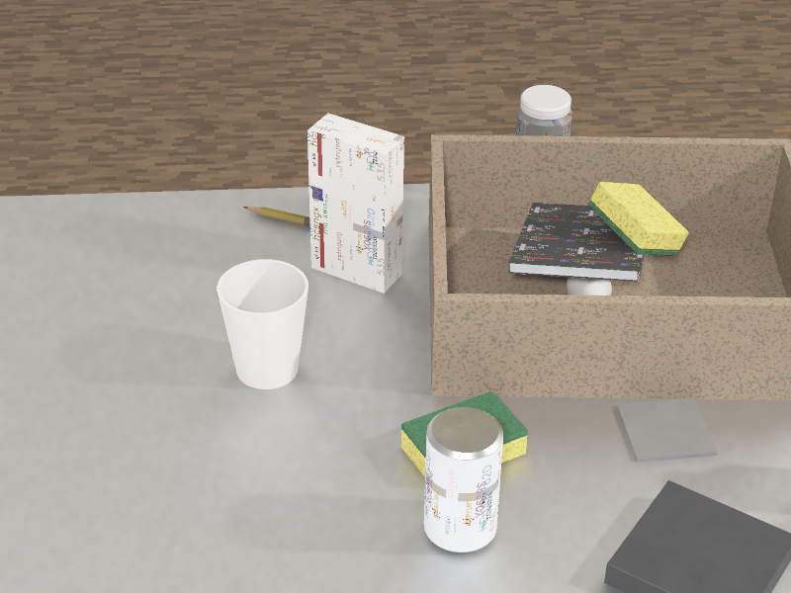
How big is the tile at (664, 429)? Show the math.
Physical size ~ 8.0 cm
Edges: (626, 433), (706, 426)
Size in pixels = sqrt((706 - 626)**2 + (433 - 426)**2) = 80 px
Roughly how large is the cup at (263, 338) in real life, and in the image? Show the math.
Physical size ~ 13.0 cm
Edges: (263, 259), (263, 388)
Size in pixels = 388 - 259 = 129 px
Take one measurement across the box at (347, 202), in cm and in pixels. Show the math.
Physical size ~ 10.1 cm
Edges: (309, 202), (402, 203)
Size in pixels = sqrt((402 - 309)**2 + (203 - 202)**2) = 93 px
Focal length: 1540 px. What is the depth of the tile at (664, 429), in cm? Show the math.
Distance = focal length * physical size / size in pixels = 1540 * 8.0 / 80 = 154.0 cm
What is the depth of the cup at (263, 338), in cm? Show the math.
Distance = focal length * physical size / size in pixels = 1540 * 13.0 / 129 = 155.2 cm
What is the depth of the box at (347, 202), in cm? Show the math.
Distance = focal length * physical size / size in pixels = 1540 * 10.1 / 93 = 167.2 cm
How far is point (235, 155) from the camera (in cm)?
349.1
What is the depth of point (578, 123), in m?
3.618
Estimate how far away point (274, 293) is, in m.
1.557
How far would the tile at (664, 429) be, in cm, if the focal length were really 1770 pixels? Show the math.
Distance = focal length * physical size / size in pixels = 1770 * 8.0 / 80 = 177.0 cm
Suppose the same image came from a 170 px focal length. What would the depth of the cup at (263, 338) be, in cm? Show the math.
Distance = focal length * physical size / size in pixels = 170 * 13.0 / 129 = 17.1 cm
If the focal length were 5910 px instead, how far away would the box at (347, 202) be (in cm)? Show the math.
Distance = focal length * physical size / size in pixels = 5910 * 10.1 / 93 = 641.8 cm
